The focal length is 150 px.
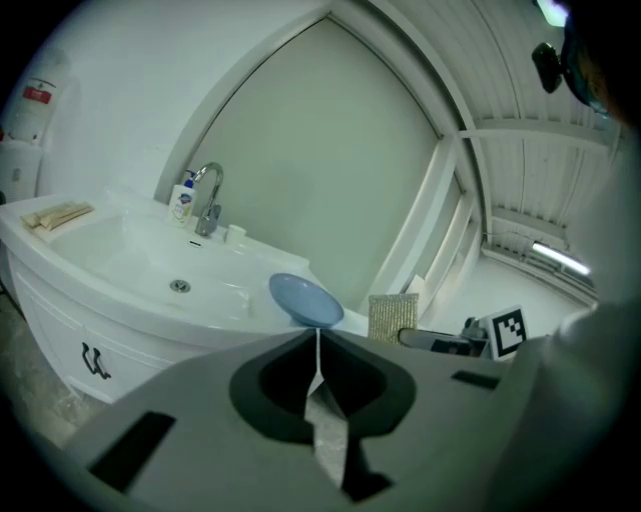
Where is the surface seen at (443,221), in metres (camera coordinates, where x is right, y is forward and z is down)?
(1.577, 1.585, -0.446)

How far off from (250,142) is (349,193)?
2.075ft

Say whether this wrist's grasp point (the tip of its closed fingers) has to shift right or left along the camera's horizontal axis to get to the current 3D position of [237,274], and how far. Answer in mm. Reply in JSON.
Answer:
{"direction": "left", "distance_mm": 319}

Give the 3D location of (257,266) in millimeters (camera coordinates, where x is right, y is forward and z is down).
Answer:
(-243, 575, 40)

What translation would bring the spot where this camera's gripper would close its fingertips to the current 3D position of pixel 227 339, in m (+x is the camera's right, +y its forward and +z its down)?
(-0.150, 0.088, 0.077)

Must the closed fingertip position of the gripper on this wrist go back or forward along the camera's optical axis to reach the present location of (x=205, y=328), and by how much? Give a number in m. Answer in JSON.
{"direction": "forward", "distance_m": 0.066}

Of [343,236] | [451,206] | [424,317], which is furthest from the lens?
[424,317]

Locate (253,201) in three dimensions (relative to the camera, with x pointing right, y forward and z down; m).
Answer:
(-0.331, 0.709, -0.280)

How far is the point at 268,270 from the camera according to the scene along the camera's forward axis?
601 millimetres

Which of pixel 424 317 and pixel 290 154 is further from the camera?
pixel 424 317

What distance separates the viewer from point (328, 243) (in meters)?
0.983

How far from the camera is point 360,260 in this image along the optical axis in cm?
116.3

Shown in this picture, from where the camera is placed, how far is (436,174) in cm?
110.5

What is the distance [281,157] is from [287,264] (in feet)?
1.814

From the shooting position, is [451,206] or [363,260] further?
[451,206]

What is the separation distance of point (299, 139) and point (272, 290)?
77.4 cm

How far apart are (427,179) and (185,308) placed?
6.072 feet

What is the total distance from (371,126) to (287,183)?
71.4 cm

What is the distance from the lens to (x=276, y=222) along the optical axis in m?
0.798

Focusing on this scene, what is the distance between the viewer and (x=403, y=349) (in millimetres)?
63

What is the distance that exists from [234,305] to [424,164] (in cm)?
177.3

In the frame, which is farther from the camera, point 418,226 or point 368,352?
point 418,226

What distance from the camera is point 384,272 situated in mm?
1285

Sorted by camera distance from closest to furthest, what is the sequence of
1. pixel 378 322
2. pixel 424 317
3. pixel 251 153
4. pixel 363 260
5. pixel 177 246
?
pixel 378 322 < pixel 177 246 < pixel 251 153 < pixel 363 260 < pixel 424 317

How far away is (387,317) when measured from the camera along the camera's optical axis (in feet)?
0.758

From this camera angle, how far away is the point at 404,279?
49.09 inches

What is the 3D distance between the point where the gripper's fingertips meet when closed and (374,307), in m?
0.170
